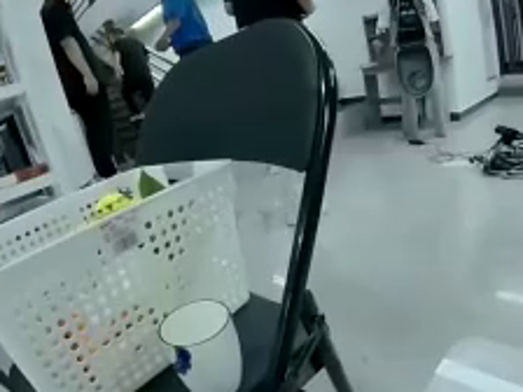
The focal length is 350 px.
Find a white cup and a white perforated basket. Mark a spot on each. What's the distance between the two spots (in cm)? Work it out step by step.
White cup: at (211, 360), depth ≈ 33.1 cm
White perforated basket: at (80, 292), depth ≈ 33.2 cm
Gap across the image ≈ 14.5 cm
Depth gap = 33.2 − 33.1 = 0.1 cm
Total distance = √(gap across the image² + depth gap²) = √(14.5² + 0.1²) = 14.5 cm
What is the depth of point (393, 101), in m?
3.703
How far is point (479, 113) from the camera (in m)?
3.341
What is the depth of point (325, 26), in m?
3.957
